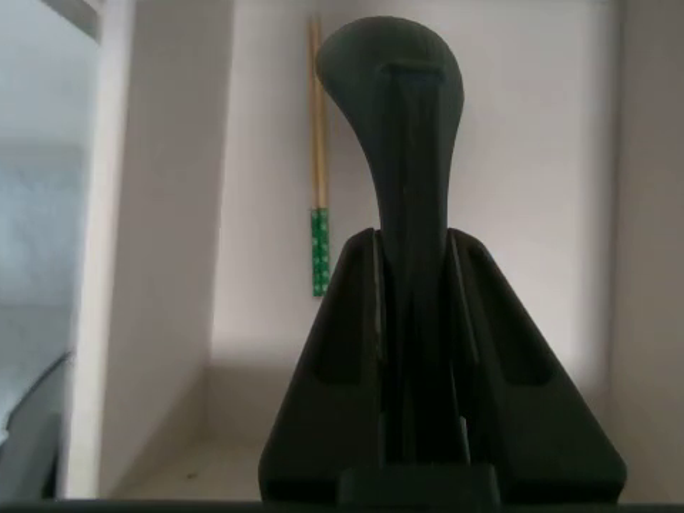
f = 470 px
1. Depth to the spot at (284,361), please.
Roughly 0.399 metres
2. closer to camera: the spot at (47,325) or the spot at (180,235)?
The spot at (180,235)
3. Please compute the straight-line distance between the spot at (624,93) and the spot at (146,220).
Roughly 0.362 metres
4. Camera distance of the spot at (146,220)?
Roughly 0.300 metres
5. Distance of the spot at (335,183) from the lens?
Roughly 0.399 metres
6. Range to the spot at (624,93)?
Roughly 0.346 metres
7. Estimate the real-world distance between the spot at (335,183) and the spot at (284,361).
Roughly 0.158 metres
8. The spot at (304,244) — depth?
Roughly 0.403 metres
